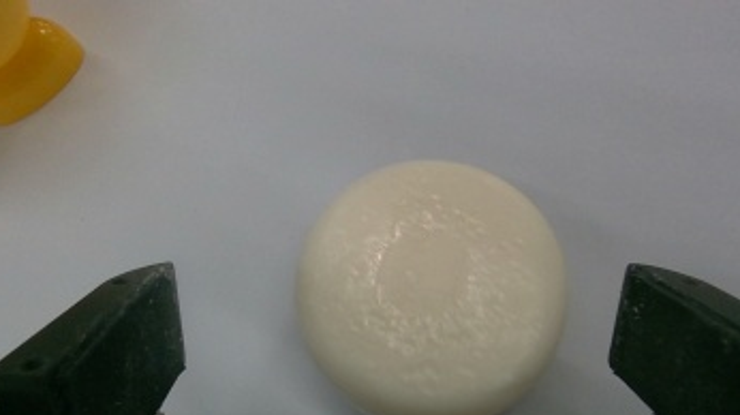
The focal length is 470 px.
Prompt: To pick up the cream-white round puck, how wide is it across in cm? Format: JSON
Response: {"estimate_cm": 6.1}

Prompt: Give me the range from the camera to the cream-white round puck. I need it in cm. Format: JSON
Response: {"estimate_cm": 10.2}

